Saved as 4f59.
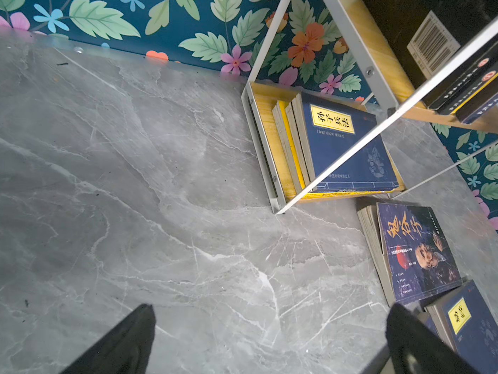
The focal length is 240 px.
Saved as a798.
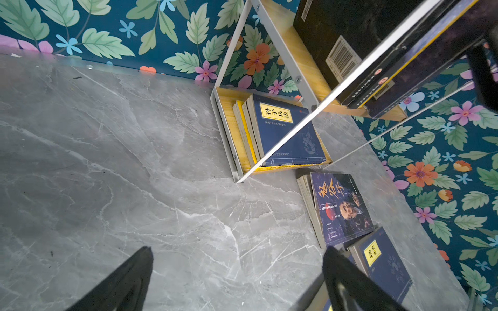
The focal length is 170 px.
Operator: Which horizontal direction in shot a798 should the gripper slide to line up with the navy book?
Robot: right
